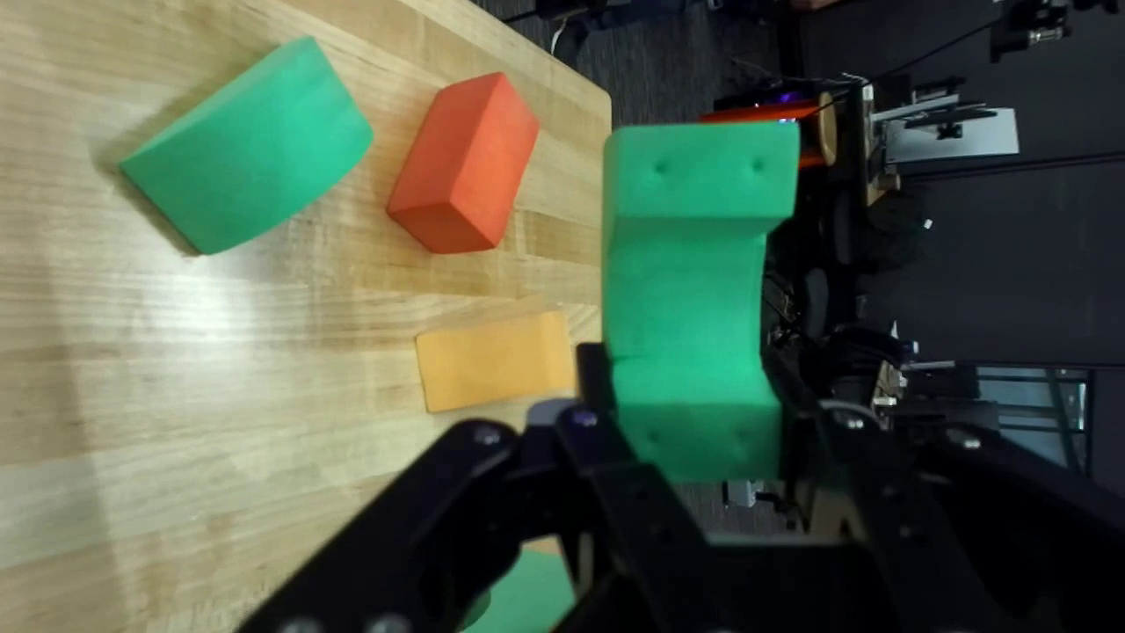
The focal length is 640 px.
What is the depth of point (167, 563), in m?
0.200
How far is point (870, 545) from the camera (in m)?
0.086
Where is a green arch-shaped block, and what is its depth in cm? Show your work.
Location: (690, 281)
Edge pixels: (696, 483), (701, 124)
Apparent span = √((701 − 696)² + (483 − 124)²) = 359 px
True span ≈ 7.9 cm
Depth = focal length × true span ÷ apparent span = 640 × 7.9 ÷ 359 = 14.1 cm
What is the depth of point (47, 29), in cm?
17.7
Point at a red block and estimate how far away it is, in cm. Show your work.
Location: (465, 167)
Edge pixels: (435, 252), (495, 73)
Apparent span = √((495 − 435)² + (252 − 73)²) = 189 px
True span ≈ 8.4 cm
Depth = focal length × true span ÷ apparent span = 640 × 8.4 ÷ 189 = 28.4 cm
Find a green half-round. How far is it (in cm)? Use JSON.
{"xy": [250, 149], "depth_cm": 19.1}
